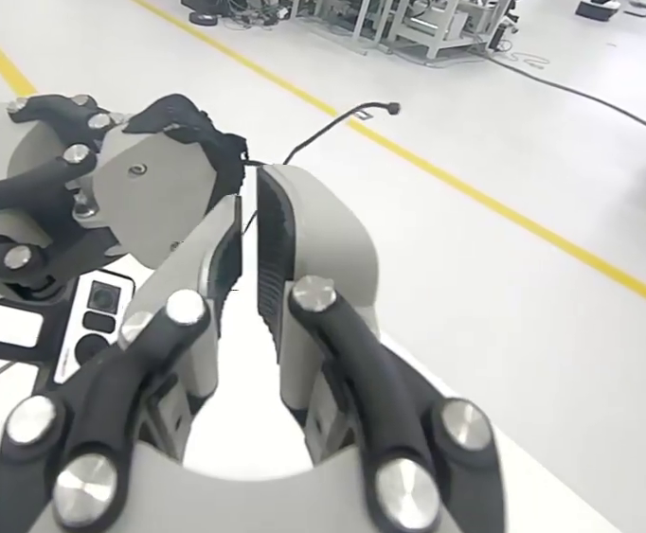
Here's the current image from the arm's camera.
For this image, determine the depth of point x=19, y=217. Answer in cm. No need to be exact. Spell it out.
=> eleven centimetres
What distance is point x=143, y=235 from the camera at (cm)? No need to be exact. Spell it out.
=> thirteen centimetres
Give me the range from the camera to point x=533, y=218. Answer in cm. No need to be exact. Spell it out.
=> two hundred twenty-one centimetres
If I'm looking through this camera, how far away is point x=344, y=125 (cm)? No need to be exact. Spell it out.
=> two hundred forty-five centimetres
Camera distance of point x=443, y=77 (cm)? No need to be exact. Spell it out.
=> three hundred forty-seven centimetres
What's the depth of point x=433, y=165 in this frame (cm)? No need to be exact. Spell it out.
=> two hundred thirty-six centimetres
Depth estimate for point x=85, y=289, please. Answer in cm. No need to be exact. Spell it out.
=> twenty-one centimetres
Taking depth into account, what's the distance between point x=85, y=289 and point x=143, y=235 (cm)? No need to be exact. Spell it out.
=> eleven centimetres
